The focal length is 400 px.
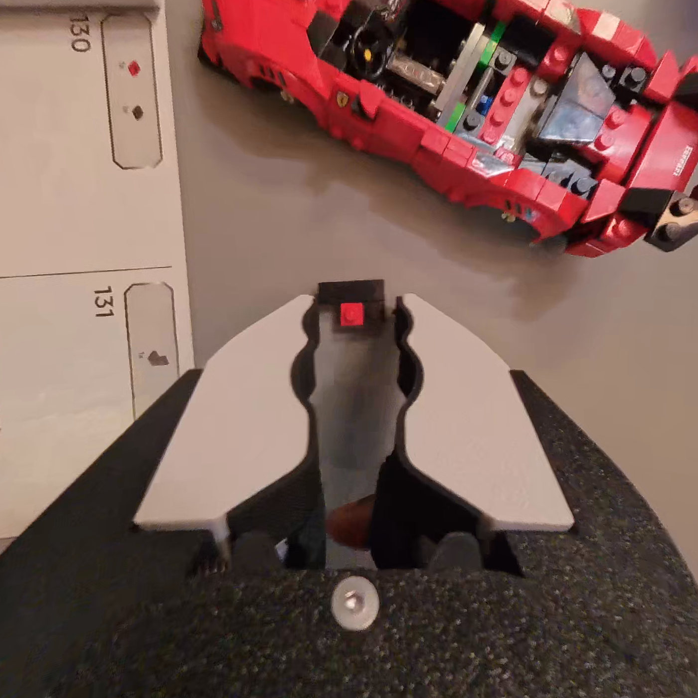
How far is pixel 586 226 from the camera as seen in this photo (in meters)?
0.133

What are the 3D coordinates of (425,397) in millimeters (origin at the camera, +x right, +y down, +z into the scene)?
(17, 10, 86)

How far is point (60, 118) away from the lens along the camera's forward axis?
142 mm

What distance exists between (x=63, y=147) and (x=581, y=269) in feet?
0.645

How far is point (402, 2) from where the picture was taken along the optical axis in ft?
0.408

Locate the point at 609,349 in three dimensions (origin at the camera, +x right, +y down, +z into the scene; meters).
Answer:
(0.103, 0.000, 0.153)

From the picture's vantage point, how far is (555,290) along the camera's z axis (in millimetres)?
152

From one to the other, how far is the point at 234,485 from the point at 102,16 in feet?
0.565

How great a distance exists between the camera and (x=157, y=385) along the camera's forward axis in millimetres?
148

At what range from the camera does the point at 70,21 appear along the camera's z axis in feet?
0.457

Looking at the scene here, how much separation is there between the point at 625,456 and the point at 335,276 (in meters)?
0.133

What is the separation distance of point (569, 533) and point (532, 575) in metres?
0.010

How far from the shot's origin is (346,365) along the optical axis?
15.0cm

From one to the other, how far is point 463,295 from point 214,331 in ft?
0.308

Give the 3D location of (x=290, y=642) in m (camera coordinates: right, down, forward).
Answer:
(-0.007, 0.034, 0.049)

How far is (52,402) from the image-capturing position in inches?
5.78

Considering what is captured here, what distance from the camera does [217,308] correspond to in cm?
14.8

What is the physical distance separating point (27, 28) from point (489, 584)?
21.3 cm
